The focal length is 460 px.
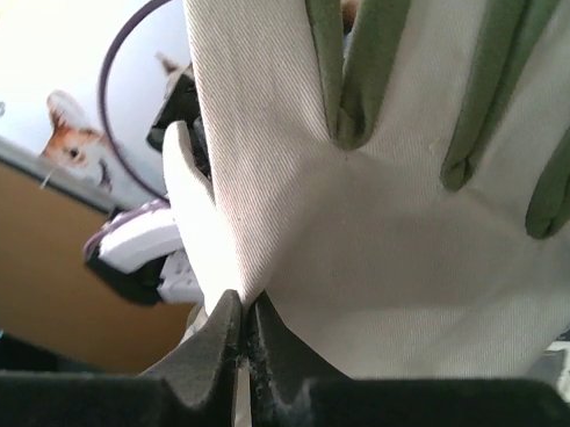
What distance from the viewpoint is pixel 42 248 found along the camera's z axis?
3.660 feet

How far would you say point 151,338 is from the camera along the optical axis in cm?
133.5

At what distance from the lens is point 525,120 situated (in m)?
0.130

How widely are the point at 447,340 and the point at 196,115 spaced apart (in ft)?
0.845

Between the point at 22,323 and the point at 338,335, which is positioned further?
the point at 22,323

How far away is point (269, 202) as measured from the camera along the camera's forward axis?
0.119m

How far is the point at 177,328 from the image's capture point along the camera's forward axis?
1.319 metres

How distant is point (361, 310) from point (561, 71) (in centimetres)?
8.7

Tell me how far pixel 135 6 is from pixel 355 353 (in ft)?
2.245

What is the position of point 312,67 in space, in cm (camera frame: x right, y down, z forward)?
(0.7, -3.5, 11.3)

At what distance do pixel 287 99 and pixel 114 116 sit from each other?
0.736 m

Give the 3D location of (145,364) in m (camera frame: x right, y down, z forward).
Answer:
(-0.445, 0.484, 1.405)

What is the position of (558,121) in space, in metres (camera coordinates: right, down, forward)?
(0.076, -0.026, 0.132)

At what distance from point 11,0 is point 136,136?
0.880ft

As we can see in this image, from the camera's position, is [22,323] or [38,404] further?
[22,323]

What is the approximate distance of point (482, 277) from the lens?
147mm

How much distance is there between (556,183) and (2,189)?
113.6cm

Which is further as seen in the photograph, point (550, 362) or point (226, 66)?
point (550, 362)

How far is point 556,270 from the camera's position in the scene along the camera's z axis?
0.150m

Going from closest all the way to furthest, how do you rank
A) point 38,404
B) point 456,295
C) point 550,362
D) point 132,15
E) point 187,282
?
point 38,404
point 456,295
point 550,362
point 187,282
point 132,15

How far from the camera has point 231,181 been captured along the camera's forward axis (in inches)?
4.59

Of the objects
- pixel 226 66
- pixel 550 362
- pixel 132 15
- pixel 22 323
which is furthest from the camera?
pixel 22 323

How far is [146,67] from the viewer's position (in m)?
0.734
